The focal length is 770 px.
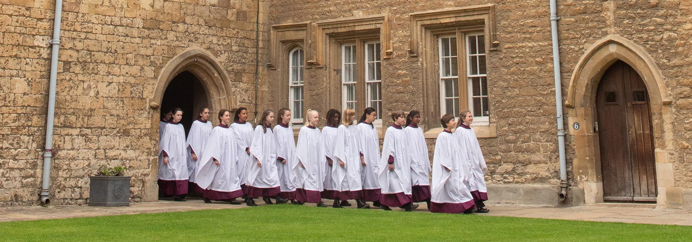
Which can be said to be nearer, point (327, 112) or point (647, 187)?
point (647, 187)

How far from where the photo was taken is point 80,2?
11828 mm

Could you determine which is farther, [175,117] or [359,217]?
[175,117]

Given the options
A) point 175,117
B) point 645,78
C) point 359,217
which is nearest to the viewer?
point 359,217

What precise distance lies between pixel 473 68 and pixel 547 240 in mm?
6197

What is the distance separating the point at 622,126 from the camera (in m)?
11.4

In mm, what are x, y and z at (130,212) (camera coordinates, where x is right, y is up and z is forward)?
(-2835, -1200, 10109)

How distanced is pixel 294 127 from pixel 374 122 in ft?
5.24

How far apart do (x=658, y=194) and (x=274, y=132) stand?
5.67 meters

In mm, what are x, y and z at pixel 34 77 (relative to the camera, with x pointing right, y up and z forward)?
(-4604, 641, 11336)

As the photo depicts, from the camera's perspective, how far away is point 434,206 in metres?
10.0

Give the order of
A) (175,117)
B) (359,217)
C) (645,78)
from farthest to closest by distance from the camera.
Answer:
(175,117) > (645,78) > (359,217)

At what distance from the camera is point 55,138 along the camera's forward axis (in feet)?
37.7

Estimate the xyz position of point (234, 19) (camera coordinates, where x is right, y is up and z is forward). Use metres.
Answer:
(-1.98, 1.82, 13.68)

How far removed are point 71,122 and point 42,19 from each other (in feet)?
5.26

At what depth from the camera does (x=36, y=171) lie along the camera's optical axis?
1133 centimetres

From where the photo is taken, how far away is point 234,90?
13617 millimetres

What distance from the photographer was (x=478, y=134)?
12156 mm

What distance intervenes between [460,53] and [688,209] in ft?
14.0

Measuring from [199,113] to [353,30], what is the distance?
9.92ft

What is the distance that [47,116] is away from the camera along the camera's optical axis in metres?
11.4

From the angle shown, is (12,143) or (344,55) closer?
(12,143)

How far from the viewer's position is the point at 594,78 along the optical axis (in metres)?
11.4
